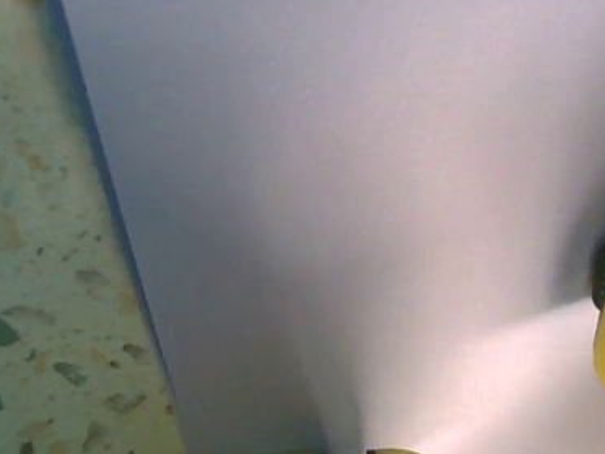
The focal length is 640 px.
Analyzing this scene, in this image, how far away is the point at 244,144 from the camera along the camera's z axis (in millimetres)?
73

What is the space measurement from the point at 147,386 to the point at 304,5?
4.7 centimetres

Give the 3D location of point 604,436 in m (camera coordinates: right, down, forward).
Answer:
(0.060, 0.041, 0.120)

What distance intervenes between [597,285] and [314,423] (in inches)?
2.14

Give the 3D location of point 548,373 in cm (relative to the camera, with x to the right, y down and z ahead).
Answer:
(4.3, 2.6, 10.9)

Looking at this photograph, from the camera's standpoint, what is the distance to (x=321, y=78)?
0.247 feet

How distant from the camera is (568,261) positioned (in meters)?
0.104

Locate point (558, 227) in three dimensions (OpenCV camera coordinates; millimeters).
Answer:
(42, 0, 101)

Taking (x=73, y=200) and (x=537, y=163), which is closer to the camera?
(x=73, y=200)

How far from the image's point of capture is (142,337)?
0.073 metres

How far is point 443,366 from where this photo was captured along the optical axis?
0.317 feet

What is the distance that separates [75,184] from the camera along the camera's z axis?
65mm

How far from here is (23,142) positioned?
0.203 feet

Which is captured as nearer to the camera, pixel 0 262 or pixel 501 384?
pixel 0 262

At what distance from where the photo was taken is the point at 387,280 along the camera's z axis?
8.7 centimetres

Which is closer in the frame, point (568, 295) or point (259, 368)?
point (259, 368)

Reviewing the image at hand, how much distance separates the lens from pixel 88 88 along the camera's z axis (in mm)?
63

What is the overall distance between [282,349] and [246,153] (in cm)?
2.6

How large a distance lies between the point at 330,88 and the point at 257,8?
0.042 feet
